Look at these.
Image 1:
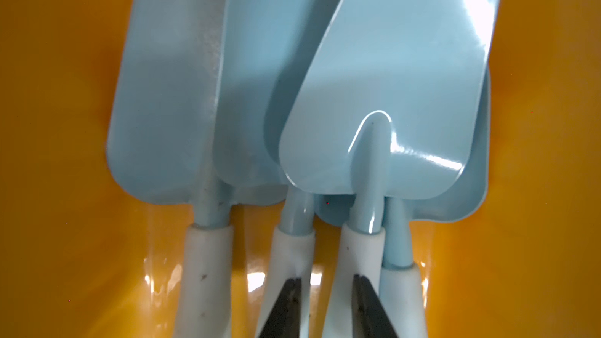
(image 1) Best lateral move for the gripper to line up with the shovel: left.
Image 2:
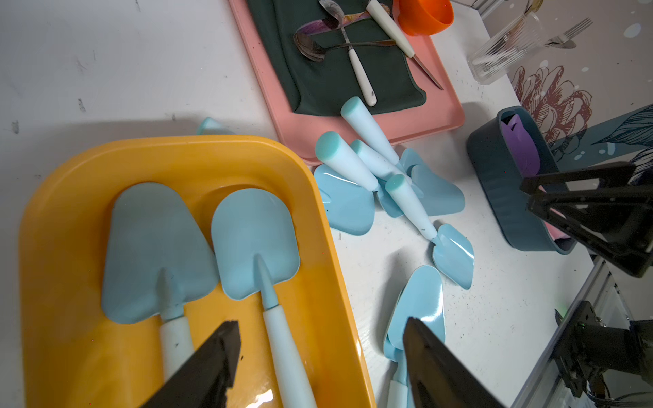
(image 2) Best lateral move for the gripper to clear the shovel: right.
